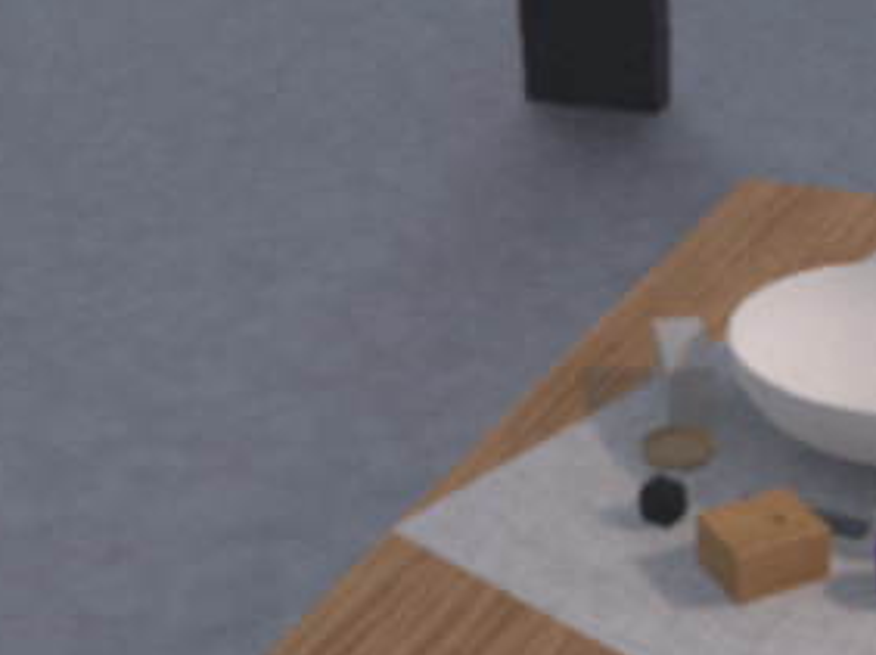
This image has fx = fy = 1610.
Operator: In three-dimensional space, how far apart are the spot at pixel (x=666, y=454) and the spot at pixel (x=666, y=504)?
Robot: Approximately 10 centimeters.
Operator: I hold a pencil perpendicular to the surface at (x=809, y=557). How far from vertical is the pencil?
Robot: Approximately 90°.
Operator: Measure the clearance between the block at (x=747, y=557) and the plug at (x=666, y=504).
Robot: Approximately 4 centimeters.
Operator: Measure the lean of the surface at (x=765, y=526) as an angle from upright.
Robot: Approximately 89°.
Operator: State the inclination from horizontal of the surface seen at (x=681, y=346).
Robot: Approximately 1°.
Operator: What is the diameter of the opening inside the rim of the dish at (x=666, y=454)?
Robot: Approximately 5 centimeters.
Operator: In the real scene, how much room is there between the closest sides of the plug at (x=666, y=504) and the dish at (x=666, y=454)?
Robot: Approximately 3 centimeters.
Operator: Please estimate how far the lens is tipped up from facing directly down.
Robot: Approximately 64°.
